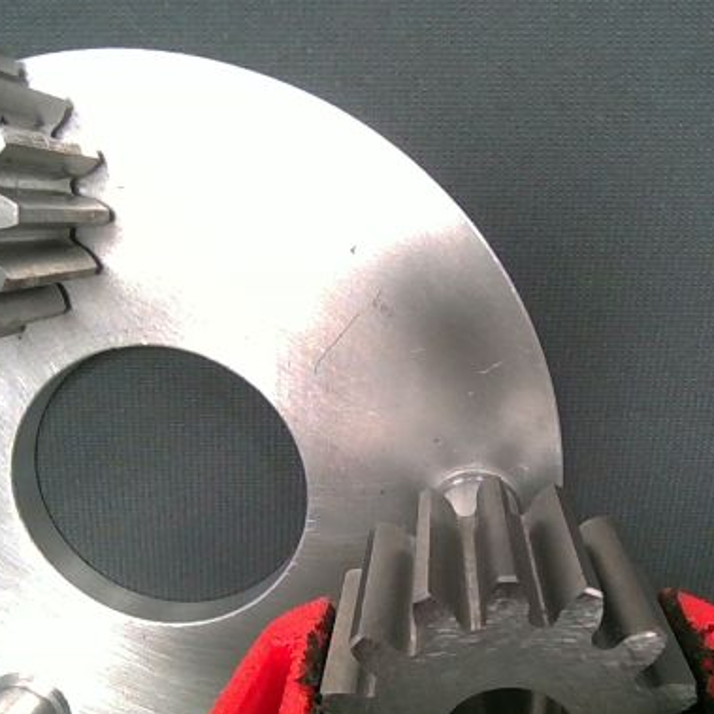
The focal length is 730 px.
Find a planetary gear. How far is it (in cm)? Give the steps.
Pixel: (507, 667)
Endpoints: (330, 653), (685, 707)
Size in pixels = sqrt((685 - 330)**2 + (707 - 653)**2) = 359 px
Real size ~ 3.9 cm
Depth = focal length * real size / size in pixels = 730 * 3.9 / 359 = 7.9 cm
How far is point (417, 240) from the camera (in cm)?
11.4
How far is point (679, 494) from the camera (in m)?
0.133
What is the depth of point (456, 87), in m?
0.113
